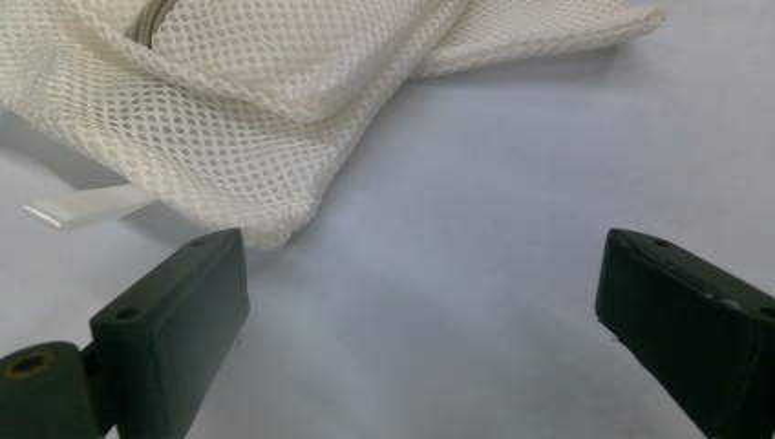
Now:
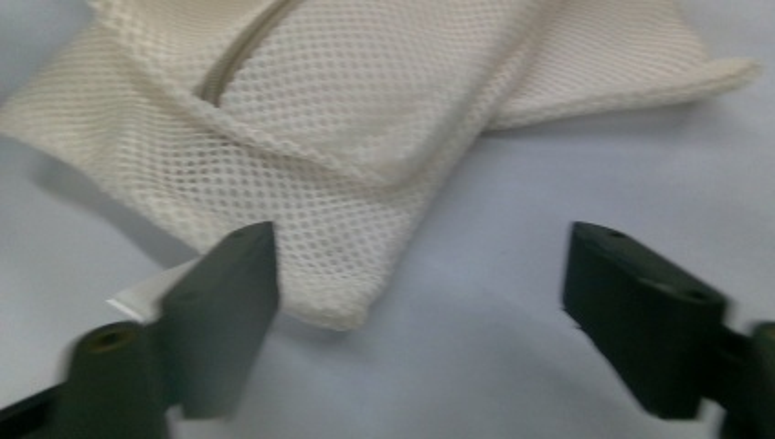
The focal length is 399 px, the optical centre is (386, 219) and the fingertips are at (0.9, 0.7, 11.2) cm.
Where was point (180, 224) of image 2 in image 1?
[107, 151]
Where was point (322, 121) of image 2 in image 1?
[251, 59]
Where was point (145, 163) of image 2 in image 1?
[75, 100]
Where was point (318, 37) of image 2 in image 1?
out of view
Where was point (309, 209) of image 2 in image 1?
[242, 146]
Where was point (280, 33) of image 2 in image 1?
out of view
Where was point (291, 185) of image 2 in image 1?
[224, 125]
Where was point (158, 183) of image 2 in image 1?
[87, 117]
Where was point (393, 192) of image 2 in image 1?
[323, 130]
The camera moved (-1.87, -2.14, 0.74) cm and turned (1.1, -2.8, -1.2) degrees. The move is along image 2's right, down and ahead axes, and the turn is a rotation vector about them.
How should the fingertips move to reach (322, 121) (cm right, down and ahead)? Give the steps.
In image 1: (251, 59)
Lens distortion: small
Corrected for the turn = (251, 59) rotated by (-1.1, 2.8, 1.2) degrees = (277, 68)
Shift in y = 68 − 121 = -53 px
Pixels from centre = 68 − 219 = -151 px
Depth = (focal length × move down − pixels from centre × move ahead) ÷ shift = (399 × (-2.14) − (-151) × 0.74) ÷ (-53) = (-853.86 − (-111.74)) ÷ (-53) = -742.12 ÷ (-53) = 14.0 cm
Right of the camera = (x − centre x) × depth ÷ focal length = (322 − 386) × 14.0 ÷ 399 = -2.2 cm
Down from the camera = (y − centre y) × depth ÷ focal length = (121 − 219) × 14.0 ÷ 399 = -3.4 cm
From the fingertips = (right, down, depth) − fingertips = (-2.2, -3.4, 14.0) − (0.9, 0.7, 11.2) = (-3.1, -4.1, 2.8) cm
If I closed now, would that point be between the fingertips? no
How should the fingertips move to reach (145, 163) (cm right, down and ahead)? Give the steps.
In image 1: (75, 100)
Lens distortion: small
Corrected for the turn = (75, 100) rotated by (-1.1, 2.8, 1.2) degrees = (109, 106)
Shift in y = 106 − 163 = -57 px
Pixels from centre = 106 − 219 = -113 px
Depth = (focal length × move down − pixels from centre × move ahead) ÷ shift = (399 × (-2.14) − (-113) × 0.74) ÷ (-57) = (-853.86 − (-83.62)) ÷ (-57) = -770.24 ÷ (-57) = 13.5 cm
Right of the camera = (x − centre x) × depth ÷ focal length = (145 − 386) × 13.5 ÷ 399 = -8.2 cm
Down from the camera = (y − centre y) × depth ÷ focal length = (163 − 219) × 13.5 ÷ 399 = -1.9 cm
From the fingertips = (right, down, depth) − fingertips = (-8.2, -1.9, 13.5) − (0.9, 0.7, 11.2) = (-9.1, -2.6, 2.3) cm
If I closed now, would that point be between the fingertips? no
